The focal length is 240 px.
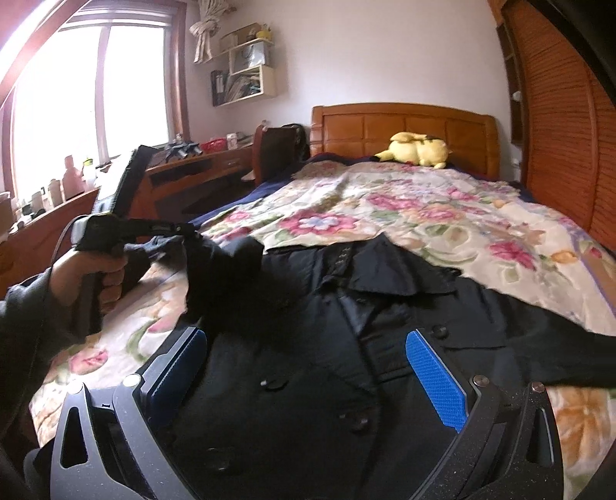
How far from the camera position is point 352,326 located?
283 millimetres

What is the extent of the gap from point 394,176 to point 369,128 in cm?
58.3

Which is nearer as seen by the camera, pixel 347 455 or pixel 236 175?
pixel 347 455

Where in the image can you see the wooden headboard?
[404,123]

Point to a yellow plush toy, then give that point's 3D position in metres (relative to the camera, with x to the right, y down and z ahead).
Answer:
[418,148], at (0.660, -0.672, 1.197)

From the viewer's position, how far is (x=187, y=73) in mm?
1290

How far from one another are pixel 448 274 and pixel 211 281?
0.358 metres

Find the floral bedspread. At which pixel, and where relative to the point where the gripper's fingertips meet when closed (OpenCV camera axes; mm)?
[424,208], offset (390, -216, 592)

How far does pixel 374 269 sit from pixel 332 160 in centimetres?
129.8

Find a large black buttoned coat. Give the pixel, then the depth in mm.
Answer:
(308,369), 232 mm

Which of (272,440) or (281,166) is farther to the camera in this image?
(281,166)

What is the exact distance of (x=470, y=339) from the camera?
23.0cm

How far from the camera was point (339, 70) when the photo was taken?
1.375 m

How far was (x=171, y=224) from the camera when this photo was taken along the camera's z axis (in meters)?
0.223

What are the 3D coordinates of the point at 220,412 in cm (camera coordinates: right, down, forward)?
(-8.2, 14.2, 18.4)

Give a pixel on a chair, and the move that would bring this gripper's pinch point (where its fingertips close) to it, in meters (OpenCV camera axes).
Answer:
[277, 150], offset (-0.169, -0.674, 1.134)

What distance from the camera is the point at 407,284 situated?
1.038ft

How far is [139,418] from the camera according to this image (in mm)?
46

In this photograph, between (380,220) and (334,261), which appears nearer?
(334,261)

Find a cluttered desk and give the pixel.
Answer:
(193, 169)

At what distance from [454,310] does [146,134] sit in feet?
6.511

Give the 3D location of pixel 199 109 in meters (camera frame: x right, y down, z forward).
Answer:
(-0.894, -1.261, 1.542)

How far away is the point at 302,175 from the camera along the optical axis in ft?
4.355
